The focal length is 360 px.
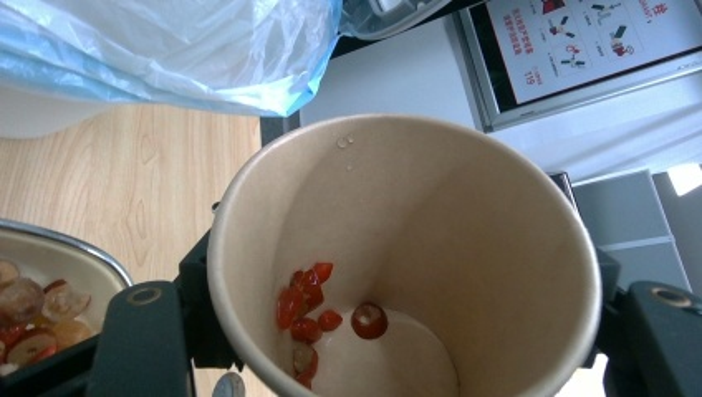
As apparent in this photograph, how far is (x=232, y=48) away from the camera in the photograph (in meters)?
0.151

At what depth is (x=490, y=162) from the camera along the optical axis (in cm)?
9.2

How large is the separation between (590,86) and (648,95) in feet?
0.564

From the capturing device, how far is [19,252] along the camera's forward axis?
0.484 ft

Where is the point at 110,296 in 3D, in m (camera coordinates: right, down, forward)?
(-0.115, 0.047, 0.171)

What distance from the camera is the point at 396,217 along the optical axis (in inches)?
4.73

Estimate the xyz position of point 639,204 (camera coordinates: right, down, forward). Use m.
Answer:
(1.413, 0.024, 1.733)

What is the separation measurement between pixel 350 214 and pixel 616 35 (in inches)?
62.35

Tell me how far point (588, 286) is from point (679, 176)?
2.272 metres

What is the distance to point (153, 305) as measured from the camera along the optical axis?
64 millimetres

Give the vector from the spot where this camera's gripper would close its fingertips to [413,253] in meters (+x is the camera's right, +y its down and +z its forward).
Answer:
(0.014, 0.011, 0.015)

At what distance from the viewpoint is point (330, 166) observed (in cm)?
10.0

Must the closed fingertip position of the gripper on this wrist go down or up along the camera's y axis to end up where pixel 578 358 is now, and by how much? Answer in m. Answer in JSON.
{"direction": "down", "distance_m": 0.017}

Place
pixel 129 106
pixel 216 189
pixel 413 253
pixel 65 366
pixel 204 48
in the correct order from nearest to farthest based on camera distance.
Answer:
pixel 65 366, pixel 413 253, pixel 204 48, pixel 129 106, pixel 216 189

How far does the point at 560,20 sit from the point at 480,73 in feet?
1.075

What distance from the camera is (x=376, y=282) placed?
0.461 ft

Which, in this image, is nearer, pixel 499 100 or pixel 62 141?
pixel 62 141

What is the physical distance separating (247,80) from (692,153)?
2.147 m

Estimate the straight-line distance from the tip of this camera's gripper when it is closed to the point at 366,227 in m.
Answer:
0.011

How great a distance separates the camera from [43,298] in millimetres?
159

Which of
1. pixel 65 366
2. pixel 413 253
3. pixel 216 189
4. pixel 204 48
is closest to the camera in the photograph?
pixel 65 366

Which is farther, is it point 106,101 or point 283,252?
point 106,101

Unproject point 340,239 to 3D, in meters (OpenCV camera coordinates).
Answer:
(-0.003, 0.013, 0.122)

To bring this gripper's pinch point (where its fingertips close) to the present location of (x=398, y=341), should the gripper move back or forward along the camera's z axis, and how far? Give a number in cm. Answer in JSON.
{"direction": "forward", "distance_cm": 1.9}

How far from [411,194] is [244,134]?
437mm

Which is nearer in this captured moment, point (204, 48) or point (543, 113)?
point (204, 48)

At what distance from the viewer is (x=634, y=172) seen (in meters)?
1.761
